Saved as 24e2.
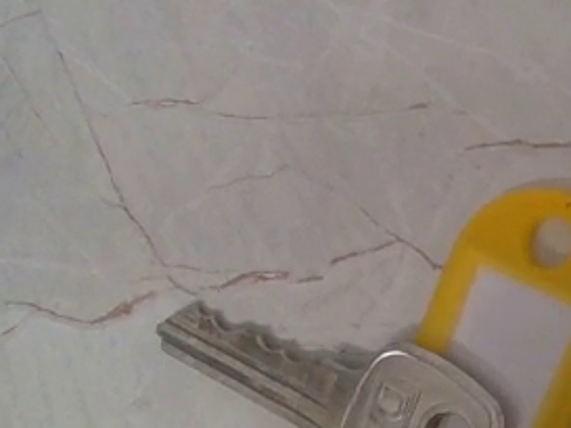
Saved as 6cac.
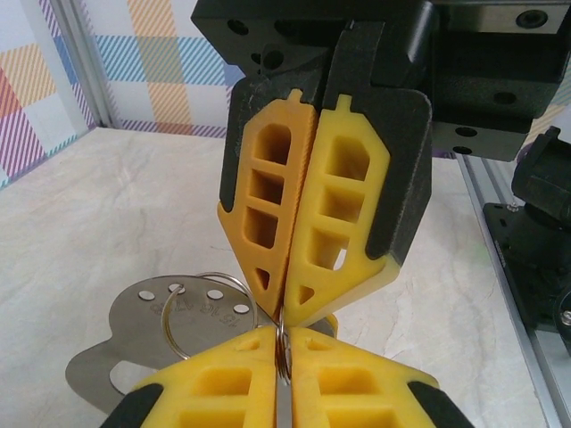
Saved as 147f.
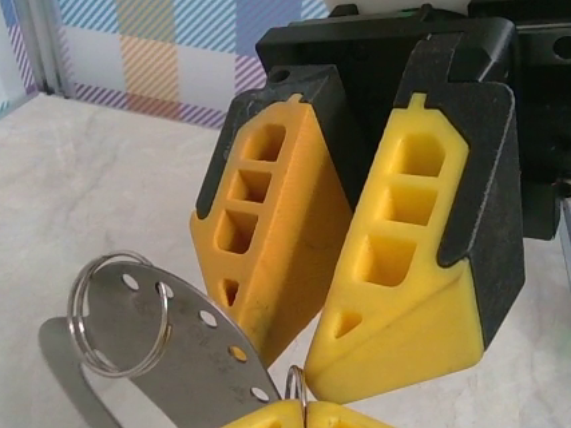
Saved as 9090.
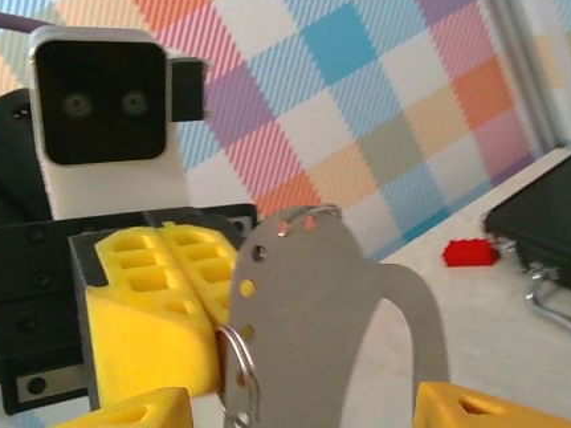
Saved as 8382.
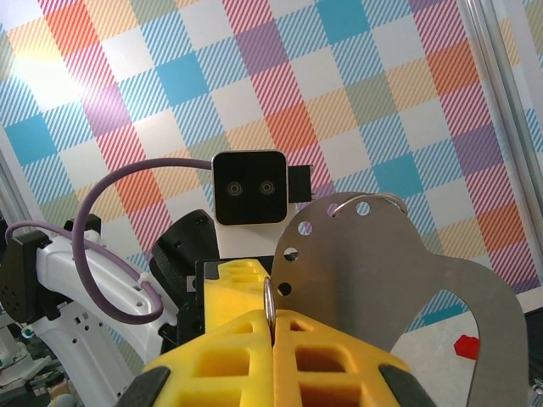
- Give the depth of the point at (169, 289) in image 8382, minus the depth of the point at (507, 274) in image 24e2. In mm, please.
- 184 mm.
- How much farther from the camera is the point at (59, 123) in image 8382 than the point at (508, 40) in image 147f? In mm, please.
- 595 mm.
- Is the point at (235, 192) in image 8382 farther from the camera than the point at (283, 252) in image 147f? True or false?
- True.
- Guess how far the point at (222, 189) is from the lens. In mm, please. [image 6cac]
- 104 mm.
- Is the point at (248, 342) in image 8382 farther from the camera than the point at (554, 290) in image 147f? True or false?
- False.
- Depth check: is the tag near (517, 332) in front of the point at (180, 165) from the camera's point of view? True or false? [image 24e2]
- True.
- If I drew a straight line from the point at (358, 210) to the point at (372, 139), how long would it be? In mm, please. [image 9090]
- 109 mm.
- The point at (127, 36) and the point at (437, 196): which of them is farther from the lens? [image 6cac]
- The point at (127, 36).
